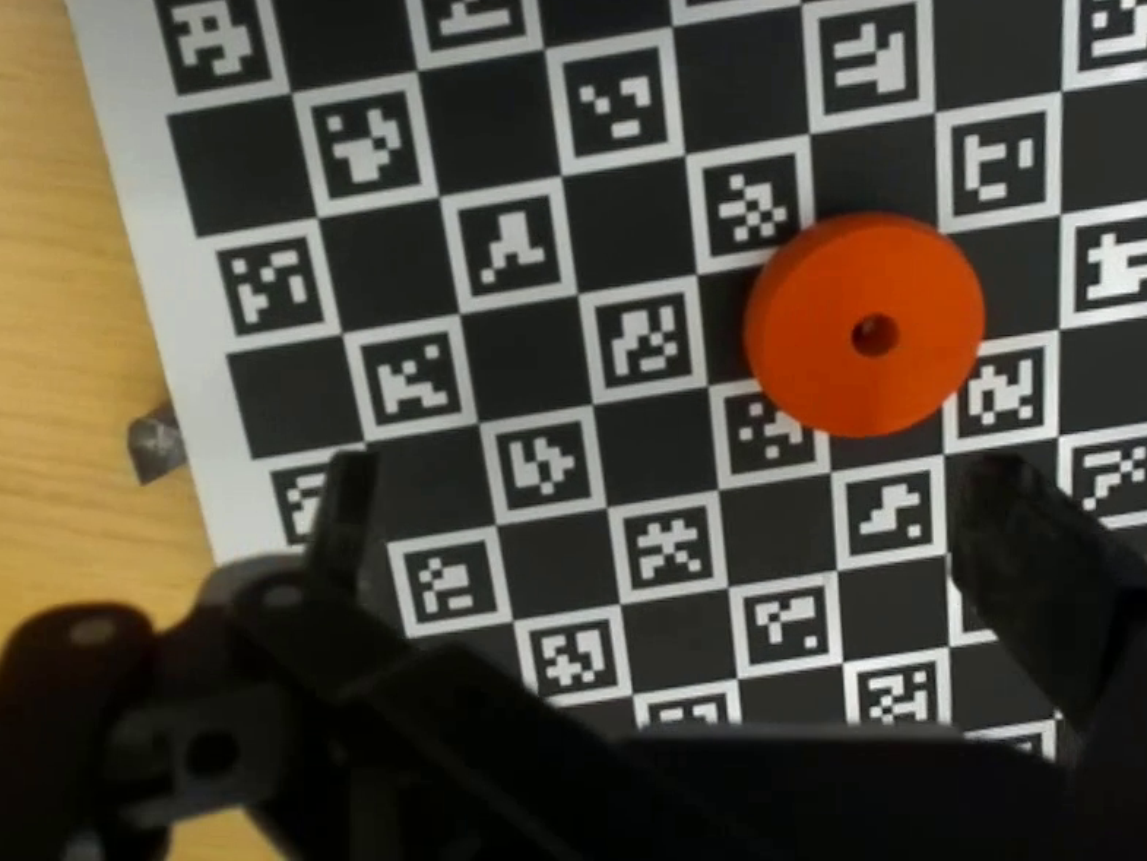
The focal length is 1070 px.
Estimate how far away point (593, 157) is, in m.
0.17
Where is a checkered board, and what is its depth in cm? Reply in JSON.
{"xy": [503, 76], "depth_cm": 16.8}
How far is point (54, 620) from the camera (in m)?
0.11
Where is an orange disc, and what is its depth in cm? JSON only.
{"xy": [867, 310], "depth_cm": 17.0}
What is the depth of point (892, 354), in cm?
17.2
